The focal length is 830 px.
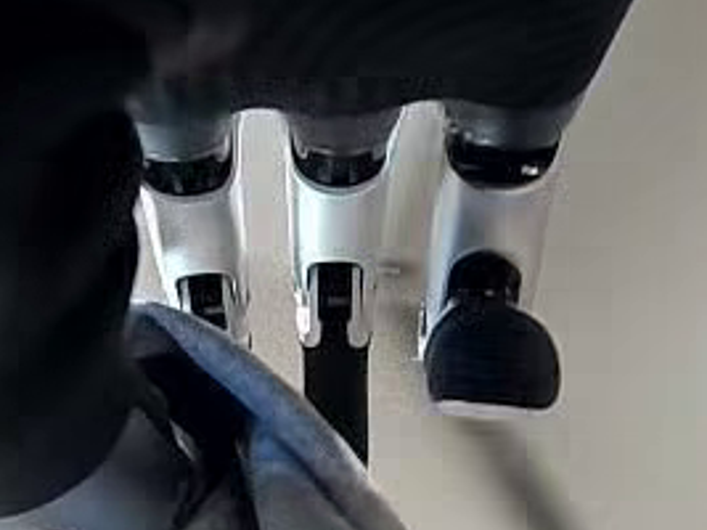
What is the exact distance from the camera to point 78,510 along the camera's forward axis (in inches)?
3.57

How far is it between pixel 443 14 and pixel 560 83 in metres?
0.024

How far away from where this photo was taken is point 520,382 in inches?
5.32

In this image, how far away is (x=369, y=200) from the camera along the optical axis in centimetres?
16.6

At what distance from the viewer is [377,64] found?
0.088 m

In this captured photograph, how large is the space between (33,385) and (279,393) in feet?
0.153

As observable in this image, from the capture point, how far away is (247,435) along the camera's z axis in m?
0.107

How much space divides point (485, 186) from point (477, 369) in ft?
0.095

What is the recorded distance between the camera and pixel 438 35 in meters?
0.084

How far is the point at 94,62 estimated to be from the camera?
0.207 feet

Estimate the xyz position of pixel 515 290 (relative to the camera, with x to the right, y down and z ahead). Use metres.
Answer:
(0.028, 0.005, 0.150)

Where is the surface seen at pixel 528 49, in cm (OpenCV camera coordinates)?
(1.7, -2.1, 9.0)

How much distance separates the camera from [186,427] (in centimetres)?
10.6

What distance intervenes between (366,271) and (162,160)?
5.6cm

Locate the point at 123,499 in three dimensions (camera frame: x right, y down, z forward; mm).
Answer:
(-27, 27, 92)

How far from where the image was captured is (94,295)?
0.073 m
